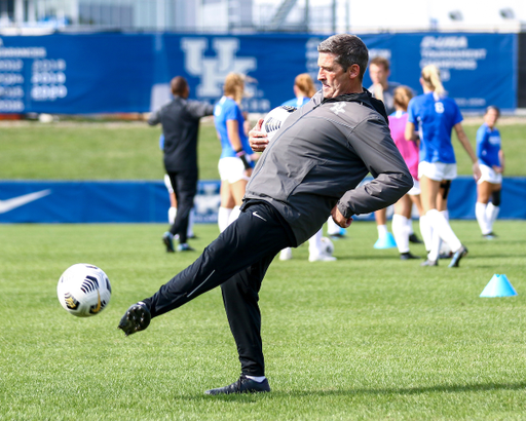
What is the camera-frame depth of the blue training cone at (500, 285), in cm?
1399.2
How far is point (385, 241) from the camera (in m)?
23.672
